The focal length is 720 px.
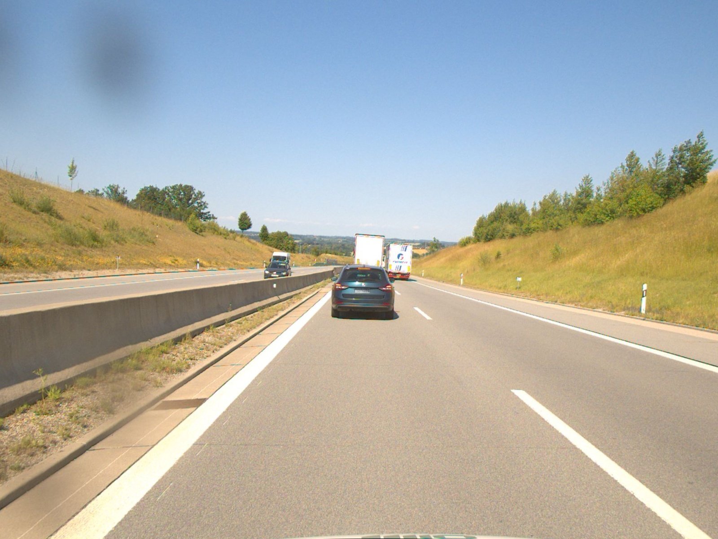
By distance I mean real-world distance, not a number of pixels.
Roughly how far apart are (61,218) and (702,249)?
50196mm

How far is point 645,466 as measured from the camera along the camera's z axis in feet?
18.2

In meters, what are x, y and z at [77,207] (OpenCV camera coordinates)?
(-28.61, -6.04, 74.69)

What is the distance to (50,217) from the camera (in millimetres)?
55627

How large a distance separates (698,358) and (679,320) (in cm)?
1066

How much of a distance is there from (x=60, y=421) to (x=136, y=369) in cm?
291

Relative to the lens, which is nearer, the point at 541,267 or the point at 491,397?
the point at 491,397

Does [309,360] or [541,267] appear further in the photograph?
[541,267]

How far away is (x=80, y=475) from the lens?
5423 mm

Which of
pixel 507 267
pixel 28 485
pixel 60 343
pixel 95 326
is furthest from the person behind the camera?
pixel 507 267

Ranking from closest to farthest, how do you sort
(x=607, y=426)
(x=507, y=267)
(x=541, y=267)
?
(x=607, y=426) → (x=541, y=267) → (x=507, y=267)

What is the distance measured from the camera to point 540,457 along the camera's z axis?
580 centimetres

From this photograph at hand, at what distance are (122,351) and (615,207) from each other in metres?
60.6

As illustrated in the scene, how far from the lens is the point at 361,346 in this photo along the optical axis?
45.1 feet

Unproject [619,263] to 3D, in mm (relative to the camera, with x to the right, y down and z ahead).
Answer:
(14509, -305, 39970)

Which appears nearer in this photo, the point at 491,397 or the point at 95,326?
the point at 491,397

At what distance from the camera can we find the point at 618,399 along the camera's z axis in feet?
28.0

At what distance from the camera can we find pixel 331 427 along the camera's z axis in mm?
6870

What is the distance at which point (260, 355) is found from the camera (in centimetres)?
1207

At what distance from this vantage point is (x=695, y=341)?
1626cm

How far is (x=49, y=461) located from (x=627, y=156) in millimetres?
72452

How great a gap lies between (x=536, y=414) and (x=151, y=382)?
471cm

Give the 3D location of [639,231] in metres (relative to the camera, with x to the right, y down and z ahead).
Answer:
(18.30, -2.40, 46.70)
